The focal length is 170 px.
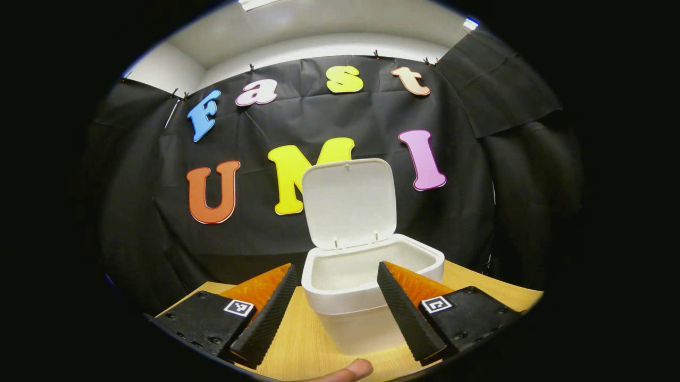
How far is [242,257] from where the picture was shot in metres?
0.527

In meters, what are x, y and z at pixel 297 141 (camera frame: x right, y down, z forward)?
(-0.159, -0.240, 0.629)

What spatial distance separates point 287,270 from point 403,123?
0.786 metres

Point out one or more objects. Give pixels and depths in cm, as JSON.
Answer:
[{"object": "bin", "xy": [366, 297], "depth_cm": 15.3}]

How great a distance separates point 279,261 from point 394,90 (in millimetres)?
1024

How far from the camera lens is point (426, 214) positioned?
2.134 feet

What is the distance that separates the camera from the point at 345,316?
0.156 meters

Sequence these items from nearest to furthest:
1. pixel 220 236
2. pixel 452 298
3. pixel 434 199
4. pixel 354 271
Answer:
1. pixel 452 298
2. pixel 354 271
3. pixel 220 236
4. pixel 434 199

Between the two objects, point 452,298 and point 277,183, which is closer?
point 452,298

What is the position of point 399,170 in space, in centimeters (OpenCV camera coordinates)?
(26.2, -11.8, 68.6)

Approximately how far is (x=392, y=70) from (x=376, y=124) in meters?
0.471

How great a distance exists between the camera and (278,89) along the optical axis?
645mm

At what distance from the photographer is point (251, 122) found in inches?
23.95

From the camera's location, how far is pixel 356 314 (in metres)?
0.156

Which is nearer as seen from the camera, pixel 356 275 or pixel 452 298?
pixel 452 298

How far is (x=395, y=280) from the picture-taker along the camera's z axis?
11.0 cm

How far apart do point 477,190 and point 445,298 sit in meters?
0.763

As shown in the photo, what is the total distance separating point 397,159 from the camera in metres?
0.688
